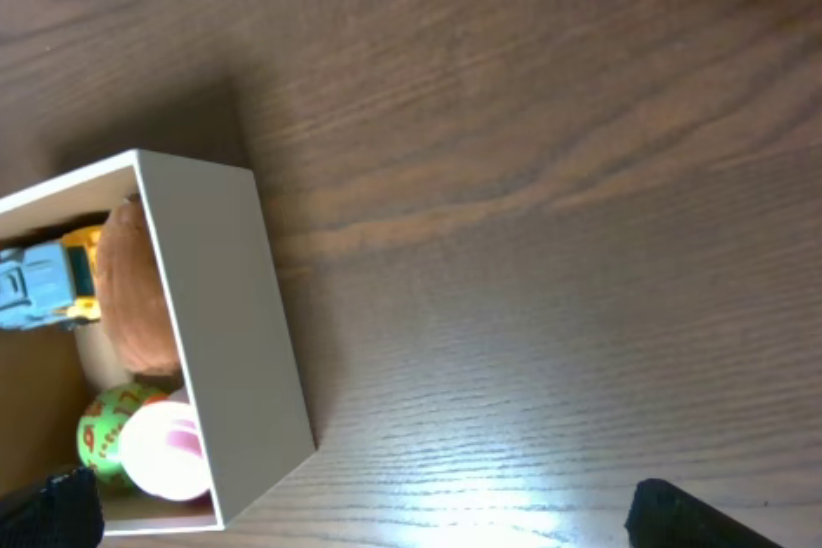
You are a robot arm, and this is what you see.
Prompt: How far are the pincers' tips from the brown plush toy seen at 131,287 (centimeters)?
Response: About 23.4 cm straight-line.

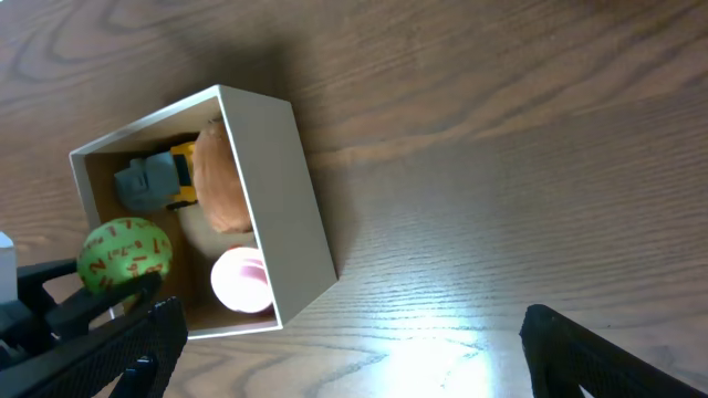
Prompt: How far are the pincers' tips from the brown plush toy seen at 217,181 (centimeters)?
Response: About 23.1 cm straight-line.

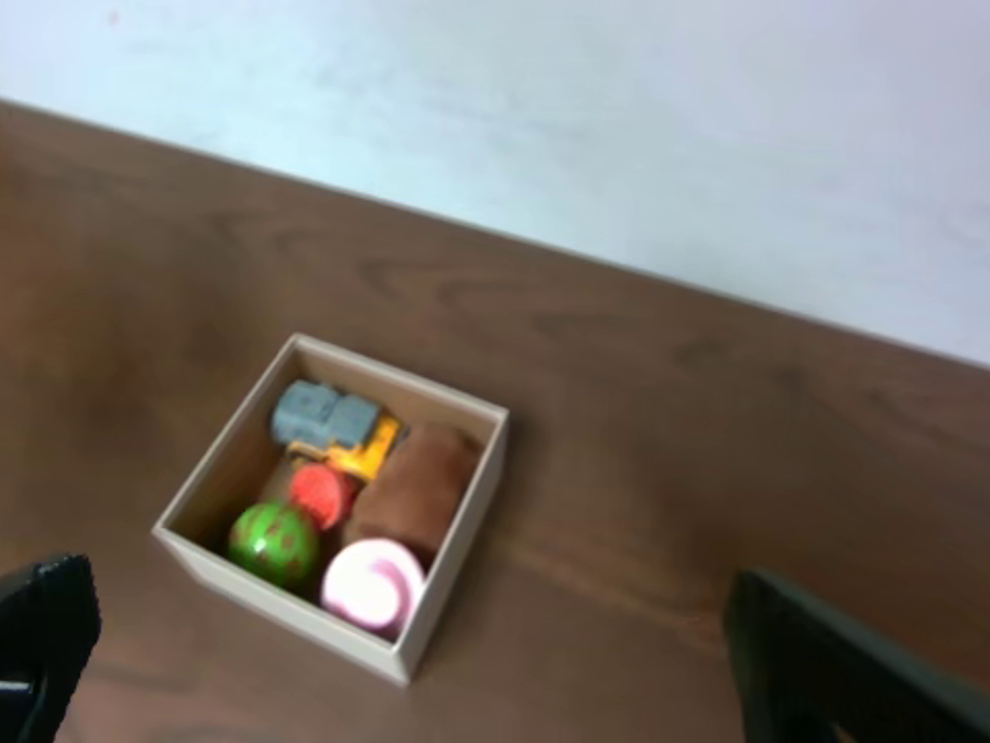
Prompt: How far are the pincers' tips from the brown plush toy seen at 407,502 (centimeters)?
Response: About 38.3 cm straight-line.

